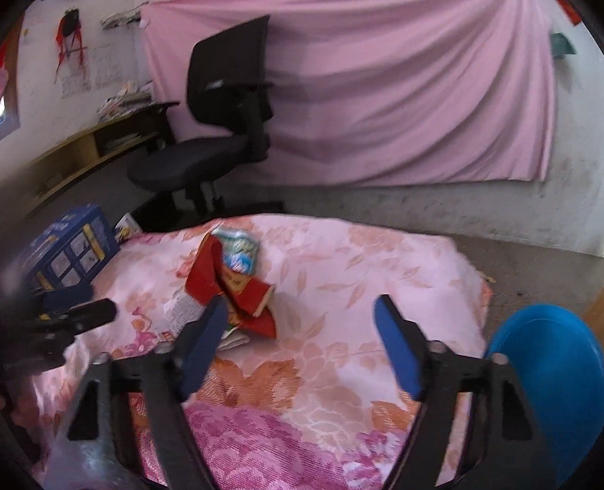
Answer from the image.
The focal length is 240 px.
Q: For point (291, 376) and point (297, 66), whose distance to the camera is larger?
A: point (297, 66)
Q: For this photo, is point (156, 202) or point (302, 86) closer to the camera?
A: point (302, 86)
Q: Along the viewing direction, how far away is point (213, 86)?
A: 18.1 in
